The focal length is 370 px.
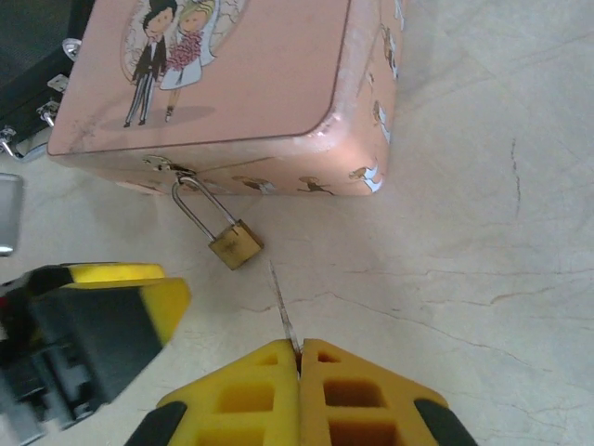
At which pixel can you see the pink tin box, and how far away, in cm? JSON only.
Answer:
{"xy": [232, 84], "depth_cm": 19.5}

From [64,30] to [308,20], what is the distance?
1.041 feet

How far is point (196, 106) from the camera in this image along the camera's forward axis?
205 mm

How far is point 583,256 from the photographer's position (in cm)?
17.3

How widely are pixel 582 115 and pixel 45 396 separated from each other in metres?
0.303

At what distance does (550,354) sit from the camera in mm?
169

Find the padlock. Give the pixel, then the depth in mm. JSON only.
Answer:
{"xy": [234, 244], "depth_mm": 251}

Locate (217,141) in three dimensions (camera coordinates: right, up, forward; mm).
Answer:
(-39, 43, 189)

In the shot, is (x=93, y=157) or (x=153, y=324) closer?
(x=153, y=324)

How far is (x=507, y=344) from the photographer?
17.8 cm

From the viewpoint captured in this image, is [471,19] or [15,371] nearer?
[15,371]

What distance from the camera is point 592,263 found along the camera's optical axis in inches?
6.71

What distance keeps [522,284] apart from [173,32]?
0.833 ft

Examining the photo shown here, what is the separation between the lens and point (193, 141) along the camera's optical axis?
198 millimetres

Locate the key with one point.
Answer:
(283, 311)

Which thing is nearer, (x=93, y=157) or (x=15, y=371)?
(x=15, y=371)

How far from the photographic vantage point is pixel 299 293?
0.785ft

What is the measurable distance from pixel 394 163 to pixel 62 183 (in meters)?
0.381

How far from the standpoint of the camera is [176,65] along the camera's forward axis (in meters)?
0.225

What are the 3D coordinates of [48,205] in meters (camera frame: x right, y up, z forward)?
(-0.285, 0.022, 0.422)
